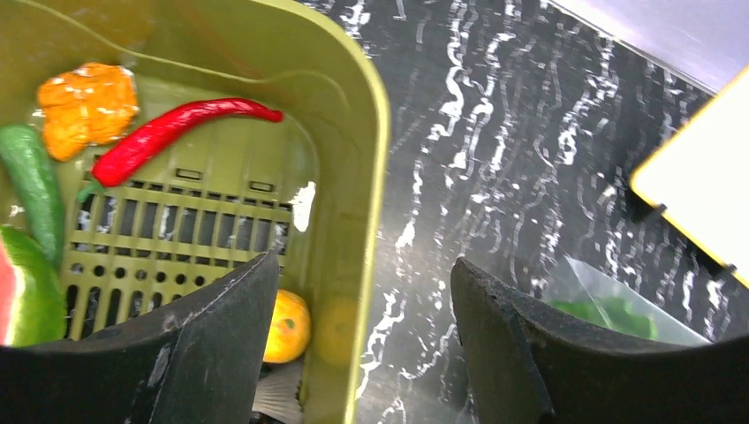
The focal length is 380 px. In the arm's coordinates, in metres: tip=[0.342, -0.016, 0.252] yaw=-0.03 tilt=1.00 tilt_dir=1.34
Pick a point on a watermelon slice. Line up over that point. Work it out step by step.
Watermelon slice: at (32, 298)
Going straight down, the gripper lands at: (296, 256)
Offset right in the image ≈ -0.176 m
Offset up in the image ≈ -0.026 m
Image right, in the arm's axes = (cos(yaw), sin(yaw)) = (cos(-0.03), sin(-0.03)) = (1.000, -0.030)
Image up, in the arm's axes = (-sin(yaw), cos(yaw)) = (0.030, 1.000)
Move = offset right × image right + offset up × image up = -0.176 × (1.000, -0.030) + (-0.026) × (0.030, 1.000) = (-0.177, -0.021) m
Target = tip + move = (0.342, -0.016) + (-0.177, -0.021) = (0.165, -0.037) m
Length of the move = √((-0.177)² + (-0.021)²) = 0.178 m
Lined up already (within 0.02 m)? 0.178 ≥ 0.02, so no
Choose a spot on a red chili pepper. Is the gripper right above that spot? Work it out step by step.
Red chili pepper: at (116, 167)
Going straight down, the gripper lands at: (296, 256)
Offset right in the image ≈ -0.143 m
Offset up in the image ≈ 0.069 m
Image right, in the arm's axes = (cos(yaw), sin(yaw)) = (cos(-0.03), sin(-0.03)) = (1.000, -0.030)
Image up, in the arm's axes = (-sin(yaw), cos(yaw)) = (0.030, 1.000)
Move = offset right × image right + offset up × image up = -0.143 × (1.000, -0.030) + 0.069 × (0.030, 1.000) = (-0.141, 0.073) m
Target = tip + move = (0.342, -0.016) + (-0.141, 0.073) = (0.201, 0.057) m
Length of the move = √((-0.141)² + 0.073²) = 0.159 m
Lined up (within 0.02 m)? 0.159 ≥ 0.02, so no
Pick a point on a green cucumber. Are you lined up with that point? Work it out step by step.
Green cucumber: at (24, 155)
Going straight down, the gripper lands at: (296, 256)
Offset right in the image ≈ -0.201 m
Offset up in the image ≈ 0.073 m
Image right, in the arm's axes = (cos(yaw), sin(yaw)) = (cos(-0.03), sin(-0.03)) = (1.000, -0.030)
Image up, in the arm's axes = (-sin(yaw), cos(yaw)) = (0.030, 1.000)
Move = offset right × image right + offset up × image up = -0.201 × (1.000, -0.030) + 0.073 × (0.030, 1.000) = (-0.199, 0.079) m
Target = tip + move = (0.342, -0.016) + (-0.199, 0.079) = (0.143, 0.063) m
Length of the move = √((-0.199)² + 0.079²) = 0.214 m
Lined up (within 0.02 m)? 0.214 ≥ 0.02, so no
